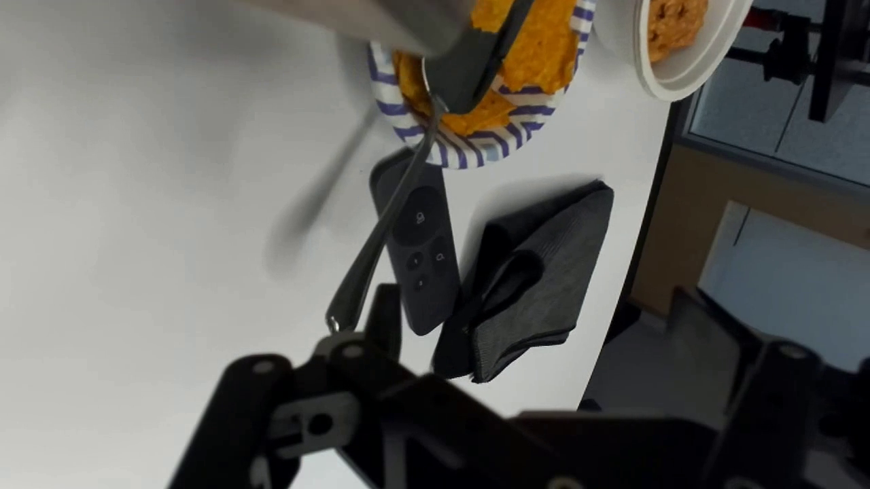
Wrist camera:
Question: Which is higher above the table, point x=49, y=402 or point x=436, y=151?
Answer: point x=436, y=151

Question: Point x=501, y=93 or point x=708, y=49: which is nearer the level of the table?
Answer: point x=501, y=93

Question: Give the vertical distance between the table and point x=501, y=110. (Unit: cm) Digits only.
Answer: 3

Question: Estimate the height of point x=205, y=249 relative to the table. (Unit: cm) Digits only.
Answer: 0

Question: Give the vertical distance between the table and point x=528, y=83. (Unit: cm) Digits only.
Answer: 3

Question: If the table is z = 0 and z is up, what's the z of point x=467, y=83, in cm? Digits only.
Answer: 3

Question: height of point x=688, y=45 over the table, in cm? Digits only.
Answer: 4

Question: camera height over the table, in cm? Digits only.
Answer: 21

